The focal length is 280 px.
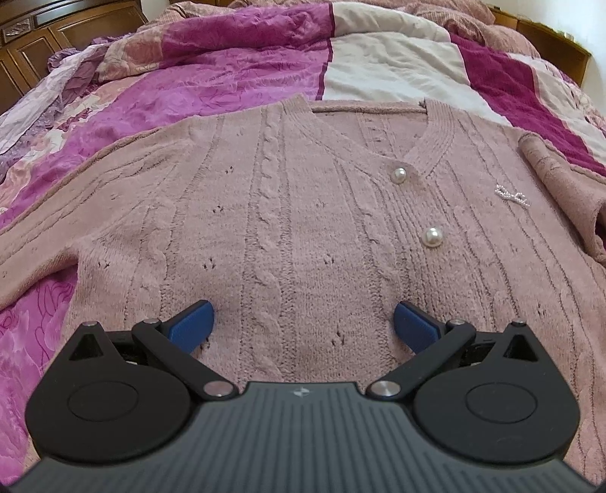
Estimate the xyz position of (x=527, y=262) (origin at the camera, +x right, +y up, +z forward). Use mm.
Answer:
(151, -16, 147)

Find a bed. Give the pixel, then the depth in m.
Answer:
[235,87], 0.363 m

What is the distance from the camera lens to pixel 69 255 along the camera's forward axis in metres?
0.145

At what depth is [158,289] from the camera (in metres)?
0.145

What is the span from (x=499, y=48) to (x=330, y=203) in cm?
83.0

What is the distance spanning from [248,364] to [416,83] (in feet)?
1.434

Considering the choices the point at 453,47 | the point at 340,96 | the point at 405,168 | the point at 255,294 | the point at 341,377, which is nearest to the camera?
the point at 341,377

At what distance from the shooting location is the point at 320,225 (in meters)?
0.177

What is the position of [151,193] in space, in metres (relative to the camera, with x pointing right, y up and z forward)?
(-0.119, 0.035, 0.197)

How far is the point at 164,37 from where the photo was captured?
18.04 inches

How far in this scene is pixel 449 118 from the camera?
0.273 m

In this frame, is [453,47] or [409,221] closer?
[409,221]

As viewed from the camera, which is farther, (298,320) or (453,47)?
(453,47)

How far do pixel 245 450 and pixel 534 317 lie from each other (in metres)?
0.167

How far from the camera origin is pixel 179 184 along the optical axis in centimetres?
20.6

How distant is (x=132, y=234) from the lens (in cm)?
17.0

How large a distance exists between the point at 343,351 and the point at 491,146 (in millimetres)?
268

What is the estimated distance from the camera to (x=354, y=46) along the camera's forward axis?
0.474 m
